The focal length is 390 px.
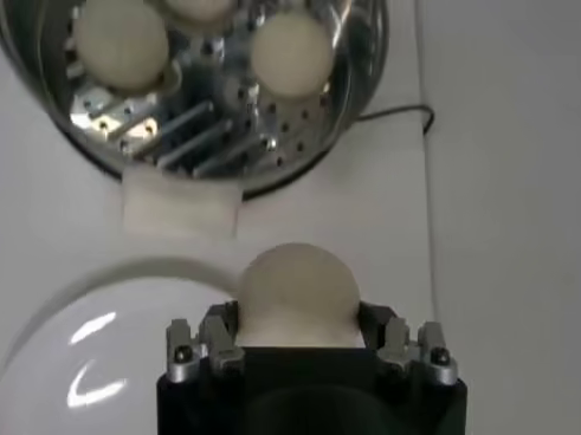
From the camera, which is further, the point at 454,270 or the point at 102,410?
the point at 454,270

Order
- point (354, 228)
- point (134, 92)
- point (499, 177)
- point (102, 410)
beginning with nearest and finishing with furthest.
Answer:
point (134, 92) < point (102, 410) < point (354, 228) < point (499, 177)

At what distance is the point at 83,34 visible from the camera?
0.301 m

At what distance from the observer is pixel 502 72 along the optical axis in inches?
24.82

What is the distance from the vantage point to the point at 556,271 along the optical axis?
58.3 cm

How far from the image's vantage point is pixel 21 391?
381 mm

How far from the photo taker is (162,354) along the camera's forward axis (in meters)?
0.431

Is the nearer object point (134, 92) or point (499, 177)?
point (134, 92)

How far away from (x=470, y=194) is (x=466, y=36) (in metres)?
0.265

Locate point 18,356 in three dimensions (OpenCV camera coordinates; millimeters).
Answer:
(-274, 140, 378)

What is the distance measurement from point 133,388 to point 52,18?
37.3 cm

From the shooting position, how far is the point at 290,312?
0.700 ft

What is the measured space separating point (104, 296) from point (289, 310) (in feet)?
0.928

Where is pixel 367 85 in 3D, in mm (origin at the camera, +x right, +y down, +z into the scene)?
(61, -105, 310)

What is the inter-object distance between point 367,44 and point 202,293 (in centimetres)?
30.7

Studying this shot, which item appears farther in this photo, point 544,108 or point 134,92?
point 544,108

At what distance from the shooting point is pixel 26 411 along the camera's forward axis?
383 millimetres

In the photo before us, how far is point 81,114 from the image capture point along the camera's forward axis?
323mm

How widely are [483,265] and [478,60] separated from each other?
1.067 feet

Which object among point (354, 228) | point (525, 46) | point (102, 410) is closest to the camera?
point (102, 410)

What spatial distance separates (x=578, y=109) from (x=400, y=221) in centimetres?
39.6

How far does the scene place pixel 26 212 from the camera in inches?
16.91

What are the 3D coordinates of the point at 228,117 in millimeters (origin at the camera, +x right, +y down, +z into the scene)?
(-57, -91, 353)
